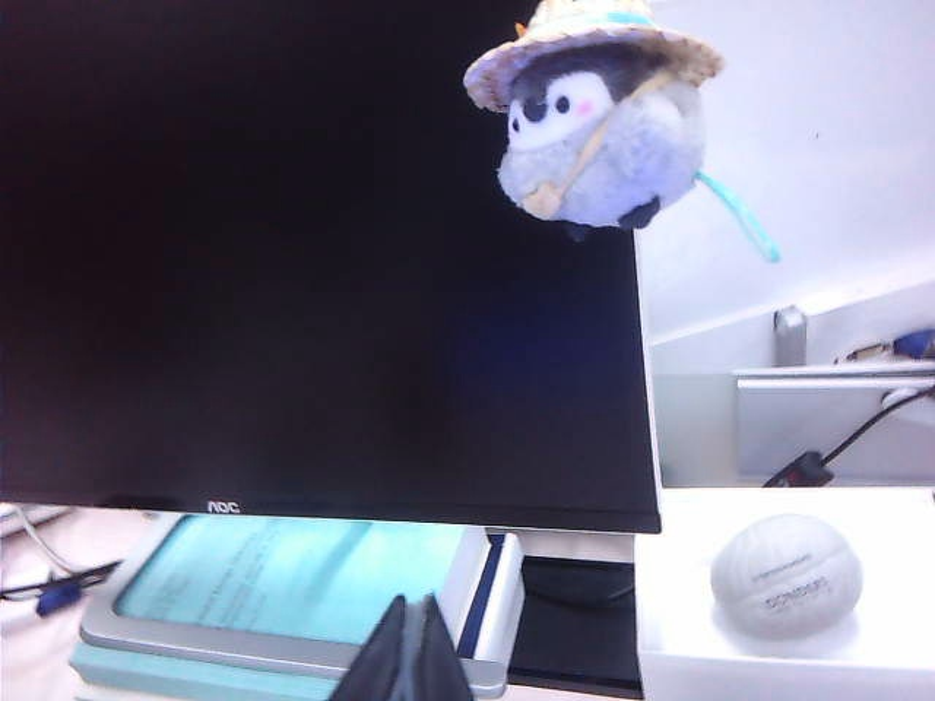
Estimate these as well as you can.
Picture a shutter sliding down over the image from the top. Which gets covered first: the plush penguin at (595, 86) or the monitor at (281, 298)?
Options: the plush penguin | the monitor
the plush penguin
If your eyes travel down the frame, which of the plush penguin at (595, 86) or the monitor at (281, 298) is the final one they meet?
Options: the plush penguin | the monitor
the monitor
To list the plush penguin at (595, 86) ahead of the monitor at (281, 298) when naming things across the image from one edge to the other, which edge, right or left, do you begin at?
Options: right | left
right
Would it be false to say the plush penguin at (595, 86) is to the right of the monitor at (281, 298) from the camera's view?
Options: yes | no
no
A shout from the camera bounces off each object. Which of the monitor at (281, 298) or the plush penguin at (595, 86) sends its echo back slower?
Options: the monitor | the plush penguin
the monitor
